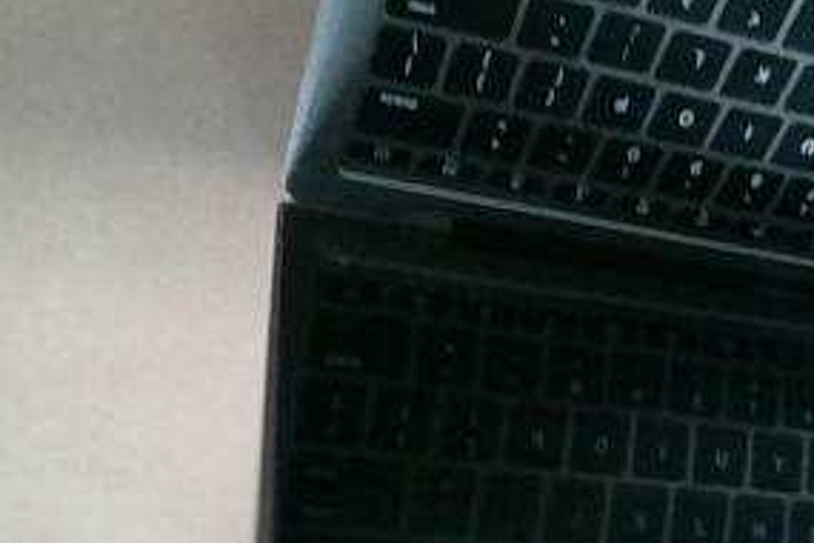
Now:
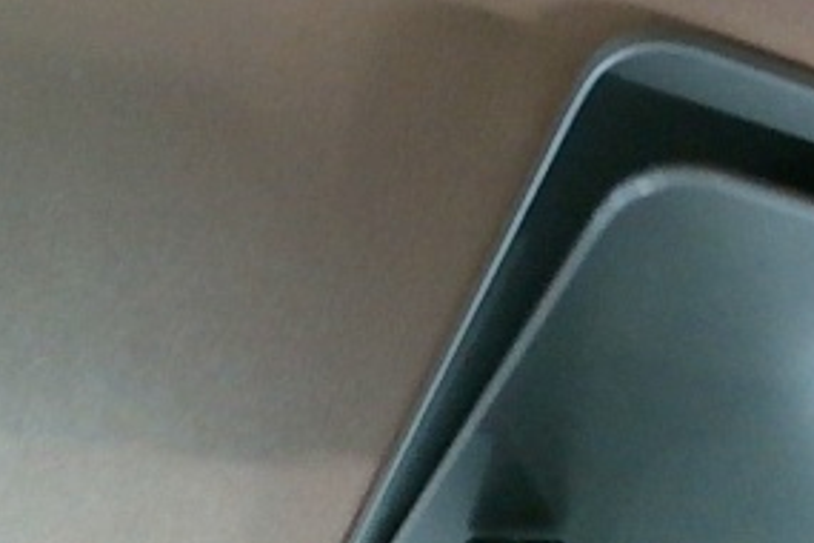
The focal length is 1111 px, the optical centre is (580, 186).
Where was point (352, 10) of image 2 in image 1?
out of view
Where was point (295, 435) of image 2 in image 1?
out of view
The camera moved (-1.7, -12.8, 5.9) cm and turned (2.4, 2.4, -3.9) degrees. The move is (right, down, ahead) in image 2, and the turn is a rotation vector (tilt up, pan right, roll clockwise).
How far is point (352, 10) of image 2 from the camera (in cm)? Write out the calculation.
In image 1: out of view, so can't triangulate
Depth by eye ≈ 12.7 cm
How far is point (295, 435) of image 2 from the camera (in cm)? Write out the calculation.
In image 1: out of view, so can't triangulate
Depth by eye ≈ 17.1 cm
